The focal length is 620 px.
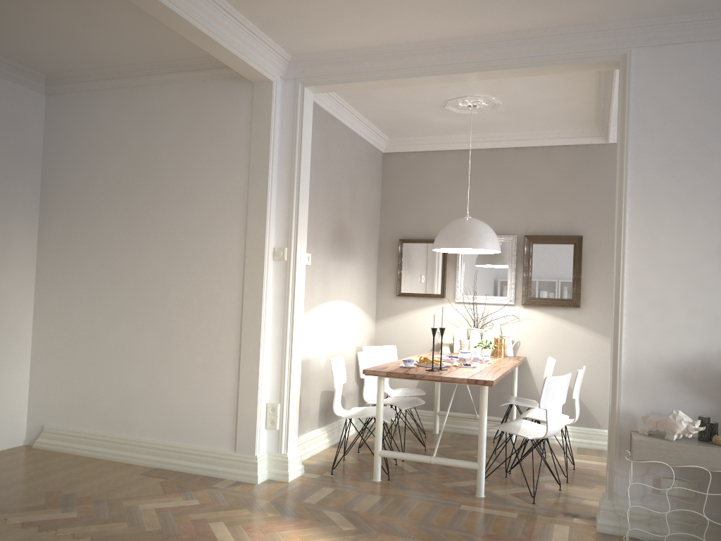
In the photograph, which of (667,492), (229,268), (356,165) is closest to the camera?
(667,492)

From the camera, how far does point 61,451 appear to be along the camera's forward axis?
4545mm

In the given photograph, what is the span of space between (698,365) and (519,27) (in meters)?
2.10

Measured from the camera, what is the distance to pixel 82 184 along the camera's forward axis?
4639mm

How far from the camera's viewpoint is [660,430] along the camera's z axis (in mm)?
3150

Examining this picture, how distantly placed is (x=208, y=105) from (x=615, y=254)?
110 inches

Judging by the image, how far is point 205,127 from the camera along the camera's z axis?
428 cm

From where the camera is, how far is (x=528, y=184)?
5720 mm

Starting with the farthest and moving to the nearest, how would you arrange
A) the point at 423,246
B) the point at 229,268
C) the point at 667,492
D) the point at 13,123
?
the point at 423,246 > the point at 13,123 > the point at 229,268 > the point at 667,492

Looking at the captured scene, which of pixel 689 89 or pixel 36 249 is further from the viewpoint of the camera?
pixel 36 249

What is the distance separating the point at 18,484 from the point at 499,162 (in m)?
4.58

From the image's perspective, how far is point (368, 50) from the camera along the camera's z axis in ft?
12.9

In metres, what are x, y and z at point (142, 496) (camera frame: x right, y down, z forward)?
(-1.27, 1.26, 3.64)

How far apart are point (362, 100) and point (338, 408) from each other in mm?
2408

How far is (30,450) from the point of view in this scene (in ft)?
15.0

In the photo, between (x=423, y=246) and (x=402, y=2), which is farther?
(x=423, y=246)

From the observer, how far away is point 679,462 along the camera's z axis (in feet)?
9.95

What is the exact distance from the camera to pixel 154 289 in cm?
437

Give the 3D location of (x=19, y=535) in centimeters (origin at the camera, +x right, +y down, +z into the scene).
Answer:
(-165, 123, 302)

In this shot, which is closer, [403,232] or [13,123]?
[13,123]

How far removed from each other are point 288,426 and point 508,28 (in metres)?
2.79

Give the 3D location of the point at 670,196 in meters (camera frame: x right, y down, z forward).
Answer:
(1.68, -0.45, 3.38)

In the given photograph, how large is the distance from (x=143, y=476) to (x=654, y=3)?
13.3 ft
